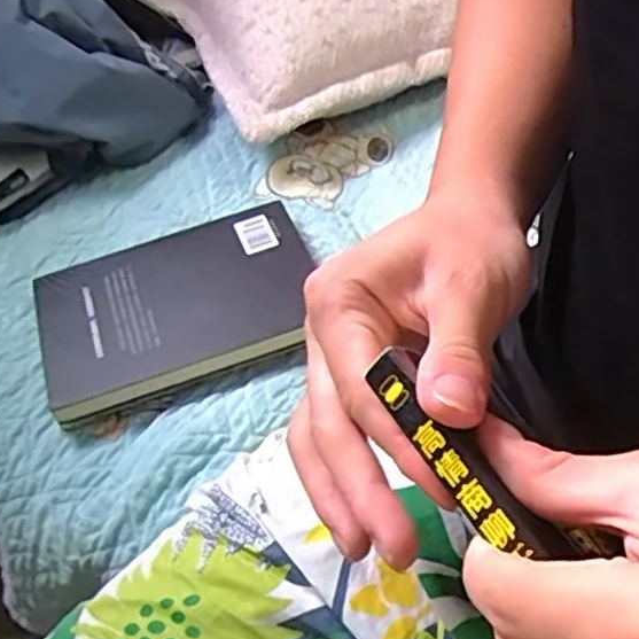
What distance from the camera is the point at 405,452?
237mm

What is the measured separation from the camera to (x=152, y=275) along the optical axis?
1.994ft

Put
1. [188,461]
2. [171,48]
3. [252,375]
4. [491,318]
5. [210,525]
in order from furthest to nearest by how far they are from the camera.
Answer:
[171,48], [252,375], [188,461], [210,525], [491,318]

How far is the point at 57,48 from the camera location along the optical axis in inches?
28.18

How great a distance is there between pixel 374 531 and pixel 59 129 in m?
0.60

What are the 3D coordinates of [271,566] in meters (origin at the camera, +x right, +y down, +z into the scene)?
(-0.022, 0.112, 0.347)

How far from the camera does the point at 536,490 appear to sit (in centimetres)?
21.0

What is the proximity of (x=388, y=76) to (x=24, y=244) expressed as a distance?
372mm

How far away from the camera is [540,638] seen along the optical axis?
0.17 metres

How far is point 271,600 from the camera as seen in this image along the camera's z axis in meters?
0.34

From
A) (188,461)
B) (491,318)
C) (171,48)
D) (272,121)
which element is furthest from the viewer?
(171,48)

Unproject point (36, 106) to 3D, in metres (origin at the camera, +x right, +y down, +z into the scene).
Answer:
(-0.254, -0.192, 0.696)

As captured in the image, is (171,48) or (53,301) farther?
(171,48)

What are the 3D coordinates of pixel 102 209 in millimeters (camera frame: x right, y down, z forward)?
(-203, -103, 724)

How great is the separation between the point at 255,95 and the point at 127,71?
0.468ft

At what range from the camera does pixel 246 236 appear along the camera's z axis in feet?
2.04

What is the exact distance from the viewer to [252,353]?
54.7 centimetres

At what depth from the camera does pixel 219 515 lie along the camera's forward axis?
0.37 metres

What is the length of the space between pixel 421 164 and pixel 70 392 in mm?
380

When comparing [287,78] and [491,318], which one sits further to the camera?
[287,78]

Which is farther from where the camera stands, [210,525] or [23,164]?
[23,164]

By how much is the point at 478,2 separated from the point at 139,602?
0.33m

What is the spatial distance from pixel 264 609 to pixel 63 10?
61.5 centimetres
